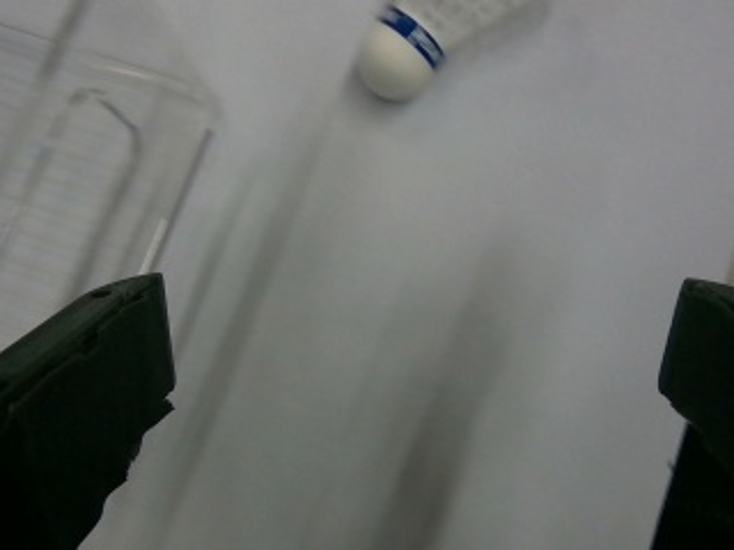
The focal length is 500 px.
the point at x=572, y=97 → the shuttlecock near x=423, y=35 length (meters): 0.063
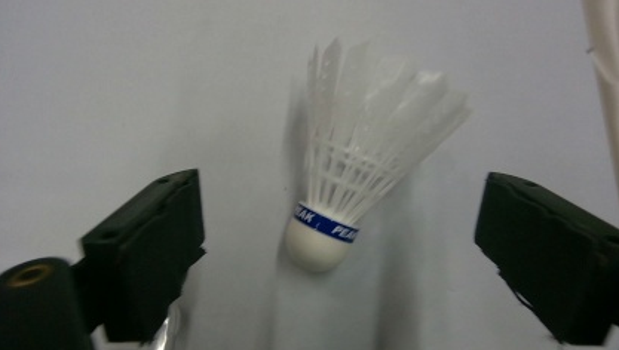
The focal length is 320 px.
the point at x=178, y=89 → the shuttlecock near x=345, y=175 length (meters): 0.108
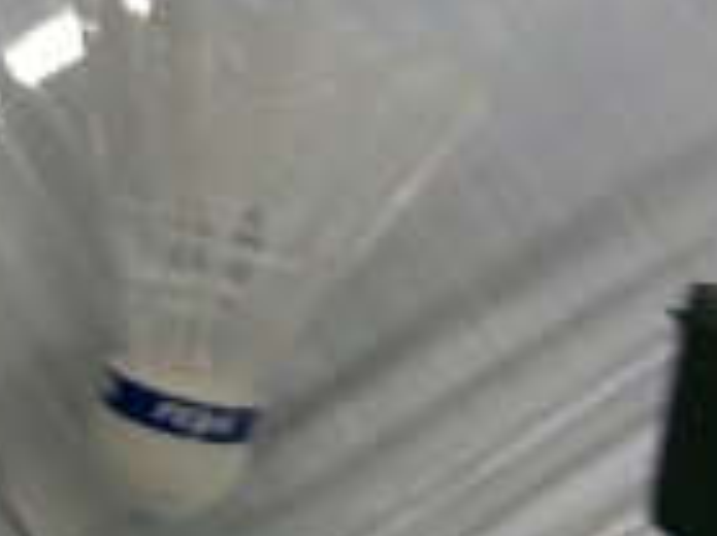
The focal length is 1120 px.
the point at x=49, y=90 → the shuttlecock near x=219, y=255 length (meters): 0.052
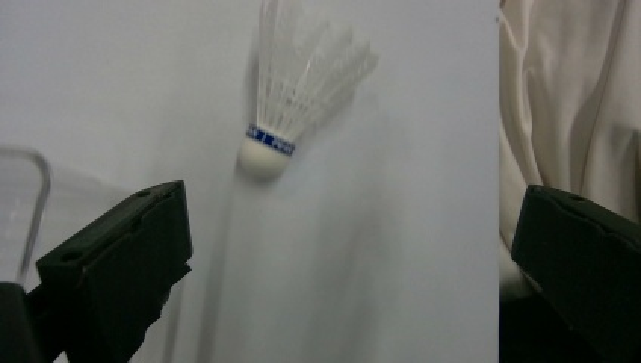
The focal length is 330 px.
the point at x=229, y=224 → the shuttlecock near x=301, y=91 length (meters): 0.080
